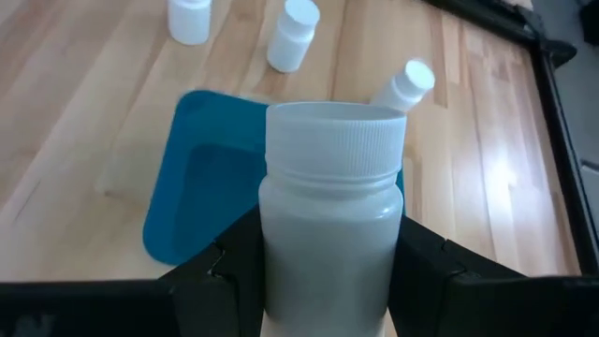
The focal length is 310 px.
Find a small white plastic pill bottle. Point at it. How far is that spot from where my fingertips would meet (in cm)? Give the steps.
Where the fingertips would meet: pixel (327, 218), depth ≈ 10.9 cm
Small white plastic pill bottle: pixel (333, 238), depth ≈ 6.9 cm
Forward = object depth − fingertip depth = 6.9 − 10.9 = -4.0 cm
Right of the fingertips ≈ -0.2 cm
Down from the fingertips ≈ -0.2 cm
Straight-line distance = √(forward² + right² + down²) = √((-4.0)² + (-0.2)² + (-0.2)²) = 4.0 cm
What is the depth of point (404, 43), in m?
0.434
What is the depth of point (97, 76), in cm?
27.7
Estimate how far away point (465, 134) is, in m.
0.400
